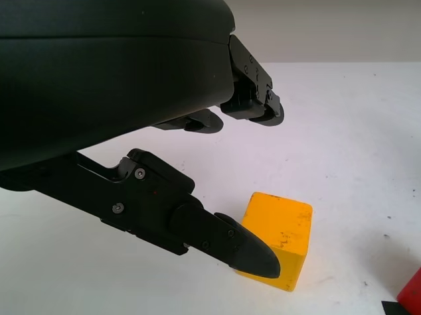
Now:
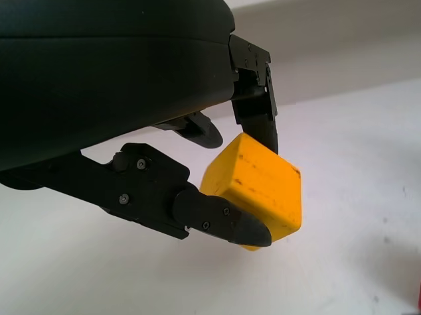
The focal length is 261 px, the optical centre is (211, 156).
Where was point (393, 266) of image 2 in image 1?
[386, 259]
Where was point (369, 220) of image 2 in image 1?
[375, 214]
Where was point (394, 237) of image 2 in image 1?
[393, 235]
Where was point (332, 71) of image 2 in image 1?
[377, 37]
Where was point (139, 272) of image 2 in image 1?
hidden
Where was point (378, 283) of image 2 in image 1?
[370, 271]
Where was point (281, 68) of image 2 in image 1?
[324, 24]
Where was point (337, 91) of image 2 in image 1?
[376, 60]
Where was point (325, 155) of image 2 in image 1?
[348, 138]
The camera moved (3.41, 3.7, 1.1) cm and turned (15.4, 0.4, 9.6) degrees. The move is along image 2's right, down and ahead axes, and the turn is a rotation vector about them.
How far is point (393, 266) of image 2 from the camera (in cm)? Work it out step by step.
In image 1: (386, 259)
Lens distortion: small
Without the rotation = (386, 259) rotated by (-15.4, -0.4, -9.6) degrees = (431, 313)
Disparity in y = 313 − 266 = 47 px
Pixels from centre = 313 − 156 = 157 px
Depth = (focal length × move down − pixels from centre × move ahead) ÷ disparity = (261 × 3.7 − 157 × 1.1) ÷ 47 = (965.7 − 172.7) ÷ 47 = 793 ÷ 47 = 16.9 cm
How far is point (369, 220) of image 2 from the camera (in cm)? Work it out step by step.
In image 1: (375, 214)
Lens distortion: small
Without the rotation = (375, 214) rotated by (-15.4, -0.4, -9.6) degrees = (401, 261)
Disparity in y = 261 − 220 = 41 px
Pixels from centre = 261 − 156 = 105 px
Depth = (focal length × move down − pixels from centre × move ahead) ÷ disparity = (261 × 3.7 − 105 × 1.1) ÷ 41 = (965.7 − 115.5) ÷ 41 = 850.2 ÷ 41 = 20.7 cm
